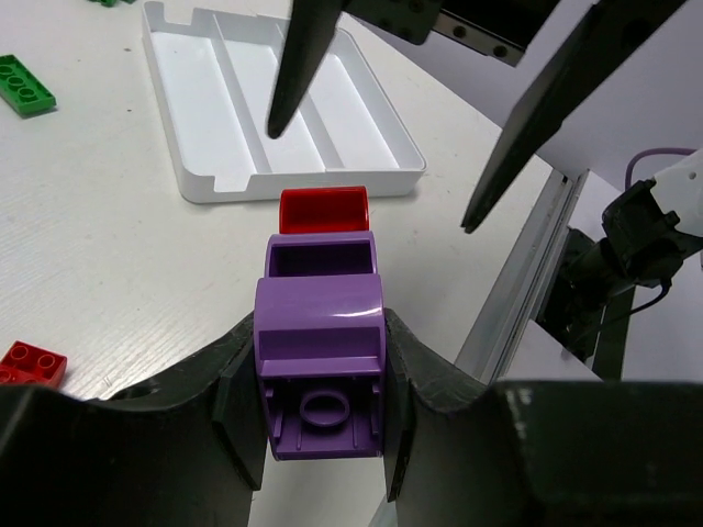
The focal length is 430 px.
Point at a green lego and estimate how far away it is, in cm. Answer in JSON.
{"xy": [25, 93], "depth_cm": 38.5}
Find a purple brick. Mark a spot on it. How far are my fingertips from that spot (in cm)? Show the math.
Where the fingertips would meet: at (327, 316), depth ≈ 14.9 cm
Purple brick: at (319, 323), depth ≈ 10.4 cm
Ahead = object depth − fingertip depth = 10.4 − 14.9 = -4.5 cm
Right of the fingertips ≈ 0.0 cm
Down from the fingertips ≈ -0.3 cm
Total distance = √(ahead² + right² + down²) = √((-4.5)² + 0.0² + (-0.3)²) = 4.5 cm
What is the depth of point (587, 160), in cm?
70.7
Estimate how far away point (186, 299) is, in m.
0.342
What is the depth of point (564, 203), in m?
0.647
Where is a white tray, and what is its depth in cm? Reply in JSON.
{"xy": [213, 66], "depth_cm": 50.8}
